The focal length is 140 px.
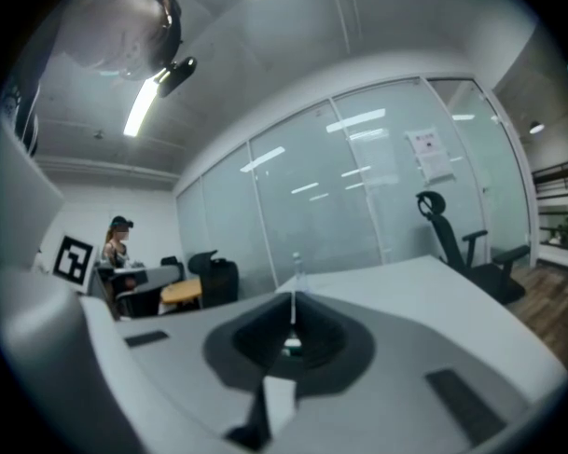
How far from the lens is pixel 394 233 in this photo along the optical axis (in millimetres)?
948

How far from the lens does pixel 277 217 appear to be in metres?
1.452

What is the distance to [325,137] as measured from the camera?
1166 mm

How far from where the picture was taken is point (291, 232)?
1.383 metres

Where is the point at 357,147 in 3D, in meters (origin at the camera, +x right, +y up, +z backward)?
(0.642, 0.700, -1.041)

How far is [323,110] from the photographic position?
3.780 feet

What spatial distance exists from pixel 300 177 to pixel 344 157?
1.475 feet

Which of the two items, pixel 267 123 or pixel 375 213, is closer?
pixel 375 213

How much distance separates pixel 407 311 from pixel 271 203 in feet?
4.507

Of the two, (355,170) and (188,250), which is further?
(188,250)

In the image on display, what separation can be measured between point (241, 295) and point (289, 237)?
3.762 ft

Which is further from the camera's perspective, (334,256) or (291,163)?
(291,163)

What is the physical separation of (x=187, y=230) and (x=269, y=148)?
7.020ft

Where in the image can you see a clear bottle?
(297, 265)

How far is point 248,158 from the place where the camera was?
1617 mm

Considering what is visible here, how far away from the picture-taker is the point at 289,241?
4.583 ft

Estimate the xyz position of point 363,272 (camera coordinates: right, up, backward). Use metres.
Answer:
(0.491, -0.288, -0.777)

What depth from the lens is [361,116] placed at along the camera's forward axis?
0.989m
